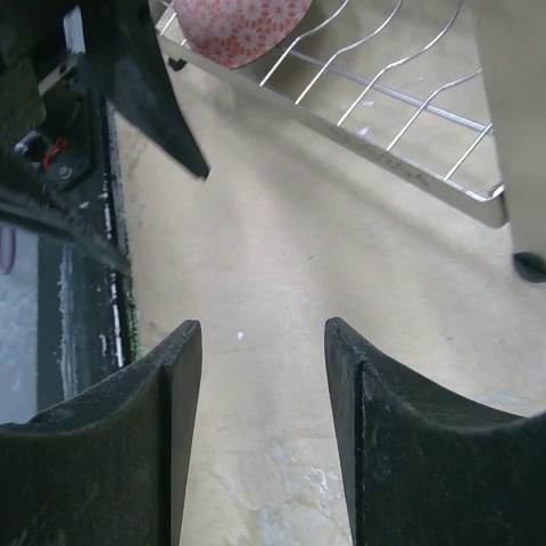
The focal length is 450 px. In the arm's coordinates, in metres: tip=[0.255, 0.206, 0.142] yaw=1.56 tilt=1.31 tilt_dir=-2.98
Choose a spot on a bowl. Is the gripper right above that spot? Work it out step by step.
Bowl: at (231, 33)
Going straight down, the gripper lands at: (387, 376)
Error right in the image ≈ -0.055 m
Error up in the image ≈ 0.220 m
Image right, in the arm's axes = (cos(yaw), sin(yaw)) = (cos(1.56), sin(1.56)) = (0.011, 1.000)
Image up, in the arm's axes = (-sin(yaw), cos(yaw)) = (-1.000, 0.011)
Move = error right · image right + error up · image up = -0.055 · (0.011, 1.000) + 0.220 · (-1.000, 0.011) = (-0.221, -0.053) m
Target = tip + move = (0.255, 0.206) + (-0.221, -0.053) = (0.034, 0.153) m
Distance to move = √((-0.221)² + (-0.053)²) = 0.227 m
Lined up (within 0.02 m)? 0.227 ≥ 0.02, so no
